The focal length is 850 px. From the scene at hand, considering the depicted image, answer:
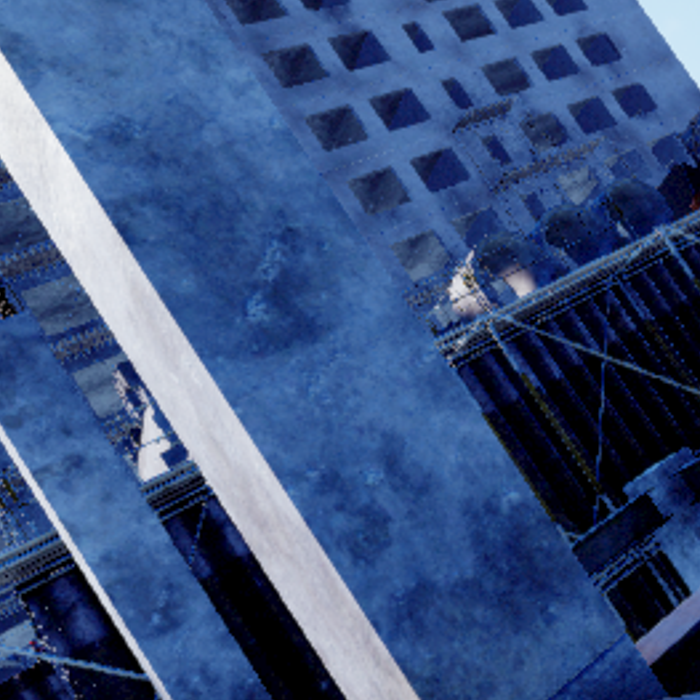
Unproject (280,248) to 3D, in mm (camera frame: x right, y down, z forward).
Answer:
(-167, -268, 2499)

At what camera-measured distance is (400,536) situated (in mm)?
2201

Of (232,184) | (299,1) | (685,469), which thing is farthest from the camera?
(299,1)

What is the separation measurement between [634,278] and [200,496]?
8925mm

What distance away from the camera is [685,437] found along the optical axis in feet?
46.5

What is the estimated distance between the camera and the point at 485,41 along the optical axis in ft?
171

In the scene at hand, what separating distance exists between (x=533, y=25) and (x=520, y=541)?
5679 cm

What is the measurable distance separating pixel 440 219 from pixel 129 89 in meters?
43.7

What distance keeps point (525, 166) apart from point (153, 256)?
46195 mm

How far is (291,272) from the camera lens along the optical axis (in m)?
2.47

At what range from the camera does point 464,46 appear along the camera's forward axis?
51.6 metres

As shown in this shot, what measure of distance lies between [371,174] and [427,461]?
44.6 metres

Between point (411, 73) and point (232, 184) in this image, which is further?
point (411, 73)

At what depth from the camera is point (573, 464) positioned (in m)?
13.5

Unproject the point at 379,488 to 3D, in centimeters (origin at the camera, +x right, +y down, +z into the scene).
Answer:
(9, 37, 225)

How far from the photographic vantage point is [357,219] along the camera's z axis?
44206mm

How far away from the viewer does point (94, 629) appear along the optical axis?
35.3 feet

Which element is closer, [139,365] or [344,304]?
[344,304]

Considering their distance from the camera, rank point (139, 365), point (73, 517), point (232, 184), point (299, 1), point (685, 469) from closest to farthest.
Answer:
point (232, 184) < point (139, 365) < point (73, 517) < point (685, 469) < point (299, 1)

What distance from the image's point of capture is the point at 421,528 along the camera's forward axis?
223 centimetres

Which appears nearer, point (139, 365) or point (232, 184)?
point (232, 184)

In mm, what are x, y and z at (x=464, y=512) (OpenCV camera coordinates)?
(322, 447, 2274)

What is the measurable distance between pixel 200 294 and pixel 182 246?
0.48 ft
